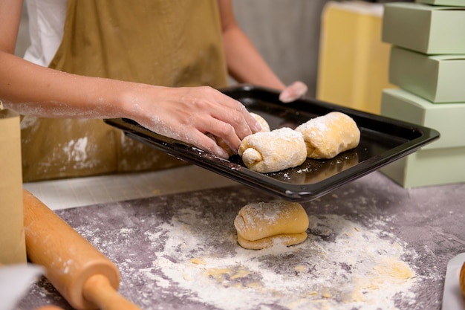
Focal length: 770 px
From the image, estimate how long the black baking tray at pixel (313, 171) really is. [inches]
16.5 inches

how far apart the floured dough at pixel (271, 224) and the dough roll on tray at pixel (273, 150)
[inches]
3.4 inches

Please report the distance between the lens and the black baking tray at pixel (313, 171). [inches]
37.4 inches

